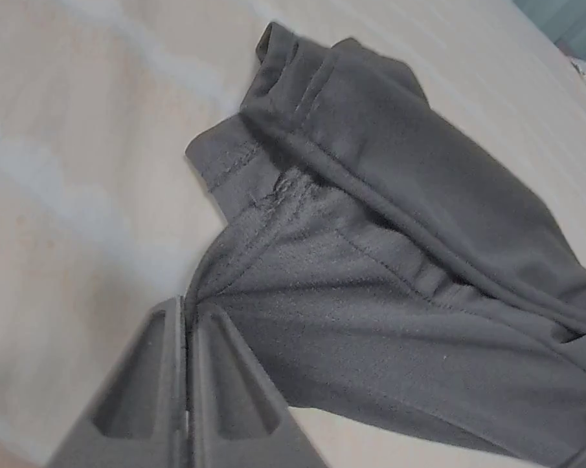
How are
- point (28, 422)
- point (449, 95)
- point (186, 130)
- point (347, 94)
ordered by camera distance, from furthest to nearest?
point (449, 95) → point (347, 94) → point (186, 130) → point (28, 422)

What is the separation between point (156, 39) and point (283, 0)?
106mm

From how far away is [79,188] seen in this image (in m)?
0.09

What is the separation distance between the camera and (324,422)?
124 mm

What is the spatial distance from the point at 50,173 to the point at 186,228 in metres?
0.05

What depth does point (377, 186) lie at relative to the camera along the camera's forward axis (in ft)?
0.50

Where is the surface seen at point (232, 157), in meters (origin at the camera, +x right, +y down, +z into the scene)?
(-0.022, -0.028, 0.121)

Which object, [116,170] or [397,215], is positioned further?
[397,215]

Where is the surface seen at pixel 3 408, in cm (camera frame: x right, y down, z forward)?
(-7.4, 5.6, 7.0)

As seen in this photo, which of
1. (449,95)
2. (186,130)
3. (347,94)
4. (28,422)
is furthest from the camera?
(449,95)

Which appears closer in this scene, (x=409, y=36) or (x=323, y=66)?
(x=323, y=66)

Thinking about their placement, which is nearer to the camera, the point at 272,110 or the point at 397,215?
the point at 272,110

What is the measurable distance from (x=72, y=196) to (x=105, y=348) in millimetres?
48

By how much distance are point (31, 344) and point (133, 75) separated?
103mm

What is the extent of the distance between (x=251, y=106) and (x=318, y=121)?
30mm

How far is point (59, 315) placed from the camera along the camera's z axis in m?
0.08

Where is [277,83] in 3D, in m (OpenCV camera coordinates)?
(-0.004, -0.063, 0.135)

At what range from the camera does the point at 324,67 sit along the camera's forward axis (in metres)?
0.14

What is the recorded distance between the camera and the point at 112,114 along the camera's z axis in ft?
0.33

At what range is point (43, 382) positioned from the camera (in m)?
0.08

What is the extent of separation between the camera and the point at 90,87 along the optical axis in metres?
0.10

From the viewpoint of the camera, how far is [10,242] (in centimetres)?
7.7

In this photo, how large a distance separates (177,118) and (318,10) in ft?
0.50
